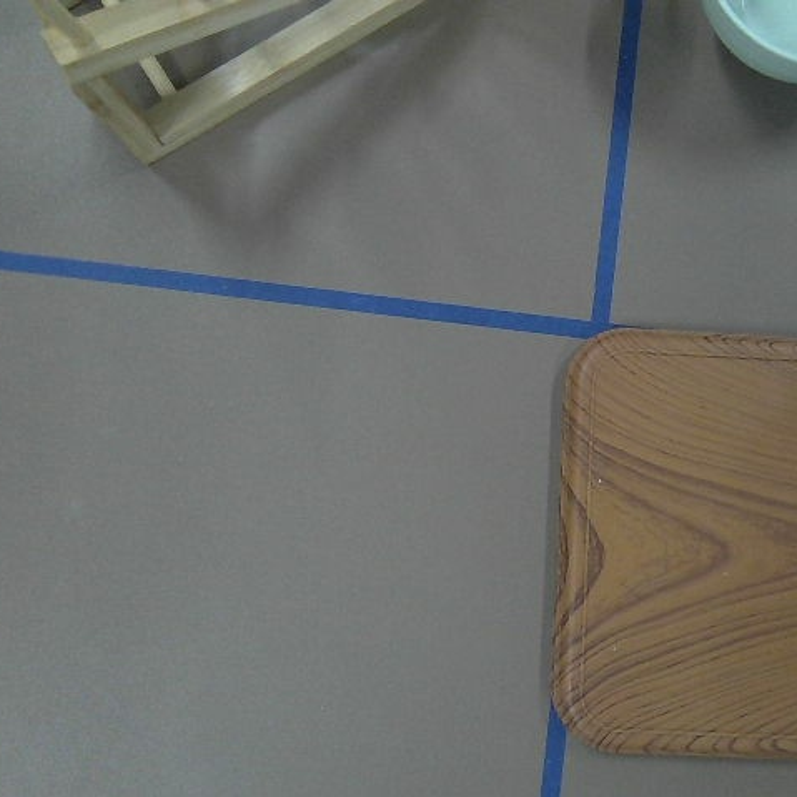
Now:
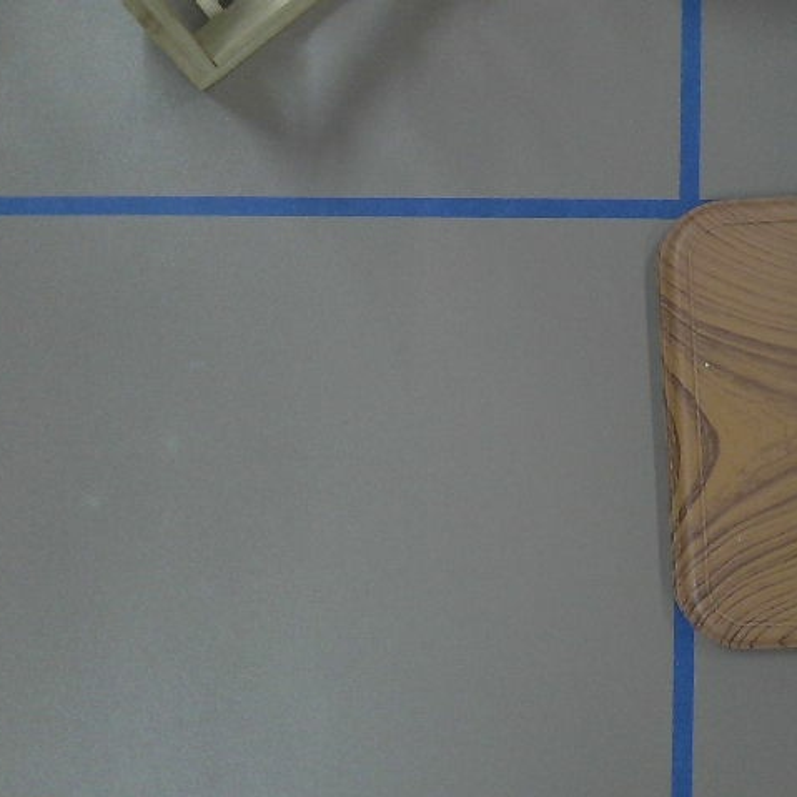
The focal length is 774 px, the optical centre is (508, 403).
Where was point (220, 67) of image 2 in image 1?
[166, 145]
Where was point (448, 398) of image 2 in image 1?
[355, 487]
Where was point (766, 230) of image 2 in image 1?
[665, 361]
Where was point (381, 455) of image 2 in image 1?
[284, 536]
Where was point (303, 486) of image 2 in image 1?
[203, 560]
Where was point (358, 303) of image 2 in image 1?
[277, 387]
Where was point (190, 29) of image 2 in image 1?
[139, 110]
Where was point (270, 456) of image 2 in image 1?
[173, 528]
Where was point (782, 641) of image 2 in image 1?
[646, 747]
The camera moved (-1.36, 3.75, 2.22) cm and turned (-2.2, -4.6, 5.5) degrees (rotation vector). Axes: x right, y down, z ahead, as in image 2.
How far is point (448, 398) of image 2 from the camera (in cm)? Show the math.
Match in image 1: (355, 487)
Lens distortion: small
With the camera's turn undone = (355, 487) rotated by (2.2, 4.6, -5.5) degrees = (426, 467)
Disparity in y = 467 − 398 = 69 px
Pixels from centre = 467 − 403 = 64 px
Depth = (focal length × move down − pixels from centre × move ahead) ÷ disparity = (774 × 3.75 − 64 × 2.22) ÷ 69 = (2902.5 − 142.08) ÷ 69 = 2760.42 ÷ 69 = 40.0 cm
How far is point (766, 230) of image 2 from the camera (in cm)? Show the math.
Match in image 1: (665, 361)
Lens distortion: small
With the camera's turn undone = (665, 361) rotated by (2.2, 4.6, -5.5) degrees = (725, 312)
Disparity in y = 312 − 230 = 82 px
Pixels from centre = 312 − 403 = -91 px
Depth = (focal length × move down − pixels from centre × move ahead) ÷ disparity = (774 × 3.75 − (-91) × 2.22) ÷ 82 = (2902.5 − (-202.02)) ÷ 82 = 3104.52 ÷ 82 = 37.9 cm
